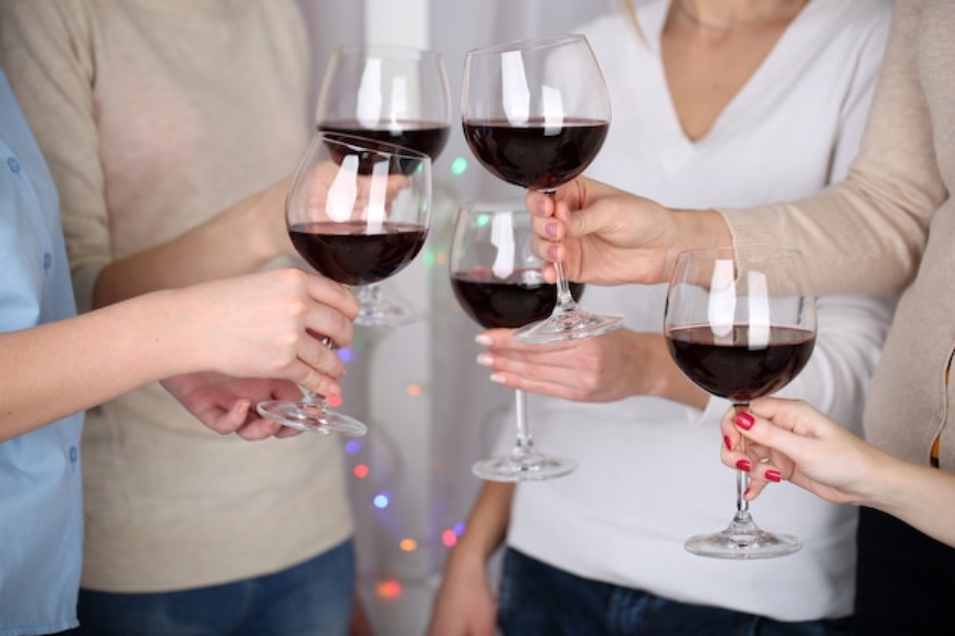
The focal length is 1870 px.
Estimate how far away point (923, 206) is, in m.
1.501
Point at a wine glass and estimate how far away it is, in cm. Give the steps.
Pixel: (740, 351)
Edges: (740, 256), (743, 555)
Span in pixels = √((743 − 740)² + (555 − 256)²) = 299 px
Physical span ≈ 20.0 cm
Distance = focal length × physical span / span in pixels = 1870 × 20.0 / 299 = 125.1 cm
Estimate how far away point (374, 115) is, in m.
1.546
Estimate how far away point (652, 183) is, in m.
1.664
